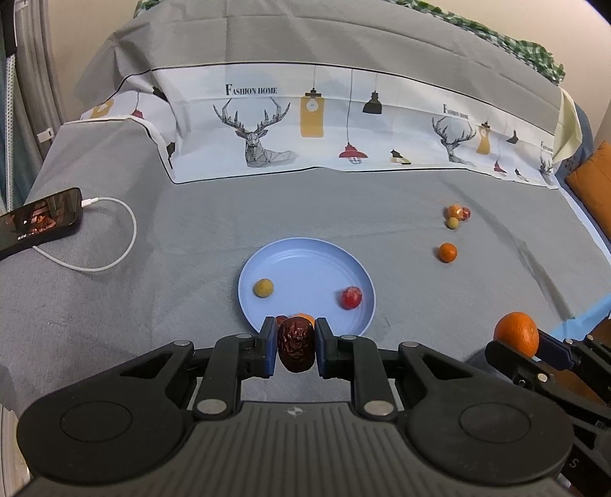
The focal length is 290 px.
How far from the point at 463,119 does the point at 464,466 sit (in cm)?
95.4

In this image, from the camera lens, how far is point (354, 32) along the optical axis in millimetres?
536

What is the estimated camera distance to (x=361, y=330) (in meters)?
0.370

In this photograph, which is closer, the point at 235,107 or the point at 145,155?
the point at 145,155

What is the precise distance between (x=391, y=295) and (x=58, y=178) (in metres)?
0.539

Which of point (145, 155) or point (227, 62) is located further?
point (227, 62)

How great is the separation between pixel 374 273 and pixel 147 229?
37.8 centimetres

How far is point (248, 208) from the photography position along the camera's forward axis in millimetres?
528

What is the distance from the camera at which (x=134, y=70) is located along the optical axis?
490 millimetres

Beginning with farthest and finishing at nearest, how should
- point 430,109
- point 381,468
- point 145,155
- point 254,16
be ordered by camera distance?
point 430,109 → point 254,16 → point 145,155 → point 381,468

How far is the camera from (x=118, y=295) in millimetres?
294

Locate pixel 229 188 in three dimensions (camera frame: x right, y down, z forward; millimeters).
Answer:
(-141, -137, 563)

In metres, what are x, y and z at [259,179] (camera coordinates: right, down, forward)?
(-0.083, -0.163, 0.590)

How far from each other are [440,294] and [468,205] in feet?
1.069

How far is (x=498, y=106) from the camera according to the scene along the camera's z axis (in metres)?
0.686

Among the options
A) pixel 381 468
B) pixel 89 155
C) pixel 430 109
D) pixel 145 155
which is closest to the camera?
pixel 381 468

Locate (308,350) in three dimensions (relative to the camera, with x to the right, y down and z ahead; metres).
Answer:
(0.005, 0.043, 0.125)

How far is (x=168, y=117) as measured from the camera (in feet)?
1.734

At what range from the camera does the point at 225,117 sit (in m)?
0.602

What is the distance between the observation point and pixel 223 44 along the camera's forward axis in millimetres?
510

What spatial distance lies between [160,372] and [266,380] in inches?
11.25

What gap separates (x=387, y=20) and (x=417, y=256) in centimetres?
61.5

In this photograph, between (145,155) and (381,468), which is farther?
(145,155)
